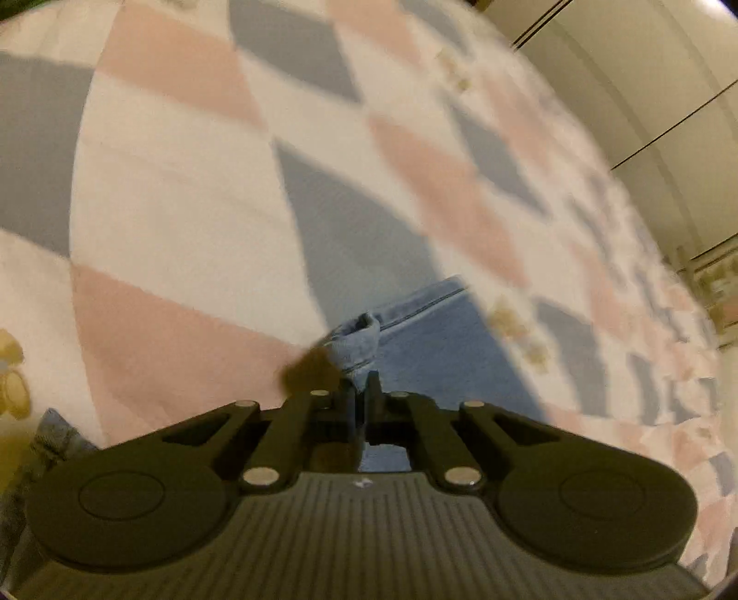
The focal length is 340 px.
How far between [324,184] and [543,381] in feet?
0.79

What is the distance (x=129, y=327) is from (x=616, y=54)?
6.959 ft

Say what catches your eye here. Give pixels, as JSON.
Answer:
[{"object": "jeans", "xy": [355, 339]}]

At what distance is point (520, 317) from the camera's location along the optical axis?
11.08 inches

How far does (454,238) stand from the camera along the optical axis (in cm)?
26.6

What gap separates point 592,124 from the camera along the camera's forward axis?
4.706 ft

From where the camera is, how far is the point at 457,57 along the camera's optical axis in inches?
16.03

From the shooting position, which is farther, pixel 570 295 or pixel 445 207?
pixel 570 295

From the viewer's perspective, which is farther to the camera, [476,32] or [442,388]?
[476,32]

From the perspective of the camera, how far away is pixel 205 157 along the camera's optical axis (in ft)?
0.56

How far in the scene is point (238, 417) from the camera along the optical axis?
3.33 inches

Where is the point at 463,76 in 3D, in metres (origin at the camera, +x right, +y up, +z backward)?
(0.133, 0.308, -0.397)

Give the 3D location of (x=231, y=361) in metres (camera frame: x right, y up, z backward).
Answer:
(-0.061, -0.027, -0.145)

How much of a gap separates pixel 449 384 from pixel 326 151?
17.2cm

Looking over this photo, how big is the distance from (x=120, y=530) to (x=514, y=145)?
0.51m

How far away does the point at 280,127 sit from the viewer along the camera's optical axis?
0.690 feet

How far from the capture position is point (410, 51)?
346 mm
